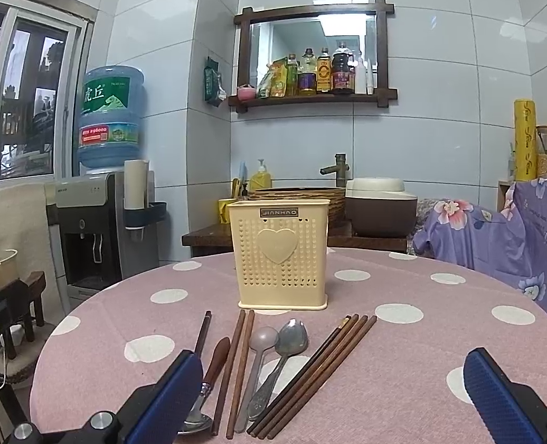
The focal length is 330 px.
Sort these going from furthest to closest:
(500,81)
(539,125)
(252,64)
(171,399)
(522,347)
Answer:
(252,64) > (500,81) > (539,125) > (522,347) > (171,399)

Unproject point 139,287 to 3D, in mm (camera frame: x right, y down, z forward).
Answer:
(-269, 120, 596)

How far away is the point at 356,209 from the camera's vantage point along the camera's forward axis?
38.97 inches

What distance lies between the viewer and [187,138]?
120.0cm

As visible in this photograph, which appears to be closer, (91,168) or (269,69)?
(91,168)

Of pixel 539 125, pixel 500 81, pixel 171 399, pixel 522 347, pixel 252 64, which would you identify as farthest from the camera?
pixel 252 64

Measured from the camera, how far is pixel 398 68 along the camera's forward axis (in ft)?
4.27

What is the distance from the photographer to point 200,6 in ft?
3.74

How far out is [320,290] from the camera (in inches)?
17.86

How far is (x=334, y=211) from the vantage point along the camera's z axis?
1131mm

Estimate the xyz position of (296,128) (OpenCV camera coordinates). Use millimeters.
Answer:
(96, -437, 1474)

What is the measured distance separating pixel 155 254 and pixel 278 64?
0.98m

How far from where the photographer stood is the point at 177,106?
1.19m

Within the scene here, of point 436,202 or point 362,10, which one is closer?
point 436,202

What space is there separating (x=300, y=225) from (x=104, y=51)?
1.46 metres

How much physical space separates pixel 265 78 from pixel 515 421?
5.062 feet

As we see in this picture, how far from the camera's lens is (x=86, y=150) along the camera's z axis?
1.05m

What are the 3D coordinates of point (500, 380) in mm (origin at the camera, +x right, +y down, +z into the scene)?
(64, 45, 68)

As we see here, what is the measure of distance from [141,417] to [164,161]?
4.163ft

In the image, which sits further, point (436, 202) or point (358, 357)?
point (436, 202)

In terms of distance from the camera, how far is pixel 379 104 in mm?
1339

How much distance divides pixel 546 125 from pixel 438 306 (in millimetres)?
1228

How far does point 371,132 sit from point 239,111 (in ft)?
2.09
